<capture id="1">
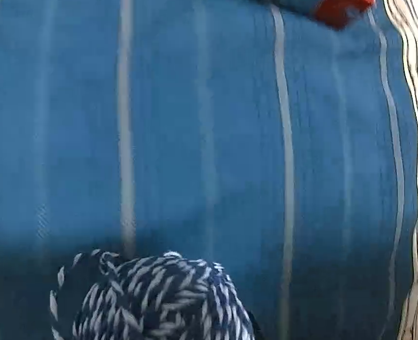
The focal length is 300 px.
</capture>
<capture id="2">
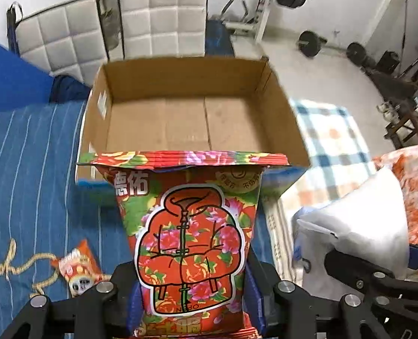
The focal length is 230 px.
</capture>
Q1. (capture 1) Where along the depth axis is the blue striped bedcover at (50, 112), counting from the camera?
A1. Approx. 12.1 centimeters

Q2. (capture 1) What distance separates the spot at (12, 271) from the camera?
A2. Approx. 11.1 centimeters

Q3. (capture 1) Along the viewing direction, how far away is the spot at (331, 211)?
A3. Approx. 14.5 centimeters

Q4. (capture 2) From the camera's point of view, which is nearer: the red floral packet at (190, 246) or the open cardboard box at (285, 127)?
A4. The red floral packet

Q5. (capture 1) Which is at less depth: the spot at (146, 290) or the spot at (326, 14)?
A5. The spot at (146, 290)

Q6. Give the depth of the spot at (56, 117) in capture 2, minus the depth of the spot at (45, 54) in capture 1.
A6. 30.4 centimeters

